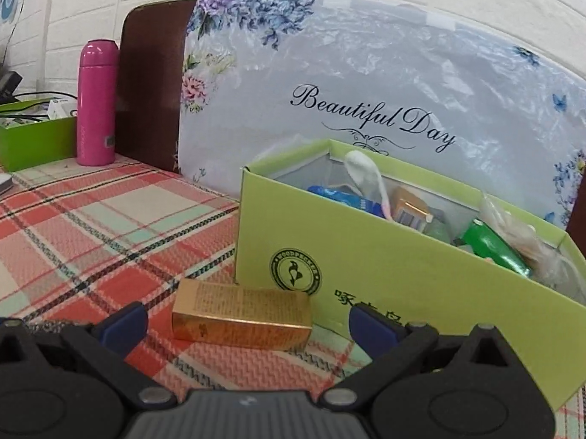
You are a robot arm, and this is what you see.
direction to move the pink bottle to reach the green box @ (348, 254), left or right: right
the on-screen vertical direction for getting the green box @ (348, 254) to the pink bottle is up
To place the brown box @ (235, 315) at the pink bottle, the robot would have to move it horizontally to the left in the image.
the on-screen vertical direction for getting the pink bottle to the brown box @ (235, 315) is down
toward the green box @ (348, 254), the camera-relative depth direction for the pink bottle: closer
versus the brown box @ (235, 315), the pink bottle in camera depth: farther
